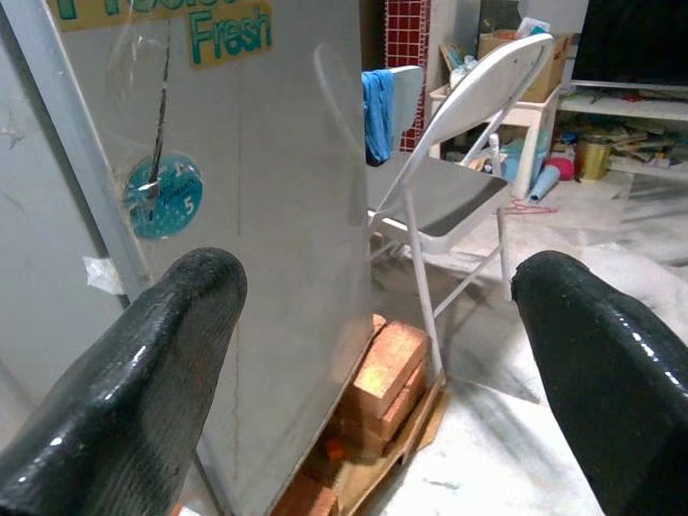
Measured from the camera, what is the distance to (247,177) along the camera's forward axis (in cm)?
44.3

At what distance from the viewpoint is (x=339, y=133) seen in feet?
2.032

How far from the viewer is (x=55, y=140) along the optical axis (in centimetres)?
30.2

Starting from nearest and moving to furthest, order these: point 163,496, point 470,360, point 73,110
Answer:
1. point 163,496
2. point 73,110
3. point 470,360

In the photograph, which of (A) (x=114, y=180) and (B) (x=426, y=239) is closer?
(A) (x=114, y=180)

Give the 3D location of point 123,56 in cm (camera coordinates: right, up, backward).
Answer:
(-15.5, 13.7, -30.2)

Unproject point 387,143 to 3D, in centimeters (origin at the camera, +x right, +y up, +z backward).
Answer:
(11.4, 29.7, -117.9)

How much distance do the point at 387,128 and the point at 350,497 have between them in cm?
87.2

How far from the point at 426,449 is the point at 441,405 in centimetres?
11.7

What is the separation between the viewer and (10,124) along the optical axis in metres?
0.300

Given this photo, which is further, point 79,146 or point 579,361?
point 79,146

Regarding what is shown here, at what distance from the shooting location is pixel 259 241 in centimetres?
48.4

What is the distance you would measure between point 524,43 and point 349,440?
2.764 feet

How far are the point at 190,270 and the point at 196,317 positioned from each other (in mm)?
12

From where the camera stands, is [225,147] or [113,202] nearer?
[113,202]

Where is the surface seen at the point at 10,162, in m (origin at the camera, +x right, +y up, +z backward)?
(-0.253, 0.068, -0.326)

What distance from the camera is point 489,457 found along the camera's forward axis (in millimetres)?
893

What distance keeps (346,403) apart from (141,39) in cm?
72.7

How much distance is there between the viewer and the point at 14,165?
325 millimetres

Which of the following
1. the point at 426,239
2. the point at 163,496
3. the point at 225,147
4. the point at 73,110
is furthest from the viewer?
the point at 426,239

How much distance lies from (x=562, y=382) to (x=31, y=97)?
13.72 inches

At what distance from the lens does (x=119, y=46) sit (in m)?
0.298

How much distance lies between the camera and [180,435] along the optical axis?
0.070m
